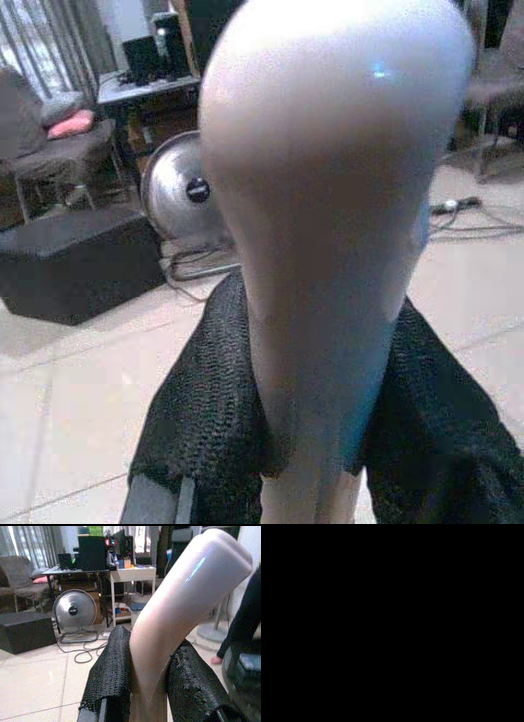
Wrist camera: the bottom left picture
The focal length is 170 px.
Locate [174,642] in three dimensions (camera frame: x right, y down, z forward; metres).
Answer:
(0.017, 0.008, 0.066)

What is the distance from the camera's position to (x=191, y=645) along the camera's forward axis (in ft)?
0.248

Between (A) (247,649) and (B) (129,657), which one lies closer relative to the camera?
(B) (129,657)

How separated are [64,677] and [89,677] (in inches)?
48.91

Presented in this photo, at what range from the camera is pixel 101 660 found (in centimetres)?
6.5

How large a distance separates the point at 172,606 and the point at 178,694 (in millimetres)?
33

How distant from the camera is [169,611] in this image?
0.208 feet

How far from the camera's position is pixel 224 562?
0.200 feet

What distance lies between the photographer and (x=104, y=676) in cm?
5.7

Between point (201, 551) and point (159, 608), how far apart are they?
0.027 m

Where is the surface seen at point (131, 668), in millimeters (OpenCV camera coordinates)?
(0, 20, 70)

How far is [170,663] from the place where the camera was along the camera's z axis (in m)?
0.069

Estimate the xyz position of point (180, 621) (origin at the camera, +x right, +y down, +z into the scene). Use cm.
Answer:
(1.9, 0.0, 6.4)

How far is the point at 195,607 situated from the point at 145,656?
0.091 feet

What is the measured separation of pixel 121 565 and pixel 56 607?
2.481ft

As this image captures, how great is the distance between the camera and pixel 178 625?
6.4 cm

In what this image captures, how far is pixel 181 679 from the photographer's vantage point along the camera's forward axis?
0.061 meters

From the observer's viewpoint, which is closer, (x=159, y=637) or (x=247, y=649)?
(x=159, y=637)

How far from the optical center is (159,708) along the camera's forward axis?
7.9 cm

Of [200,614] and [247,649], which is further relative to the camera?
[247,649]
